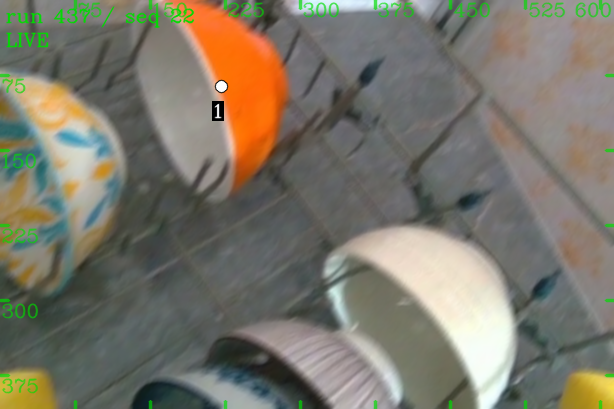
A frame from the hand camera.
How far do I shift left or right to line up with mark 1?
left by 4 centimetres

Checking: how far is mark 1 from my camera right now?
about 28 centimetres

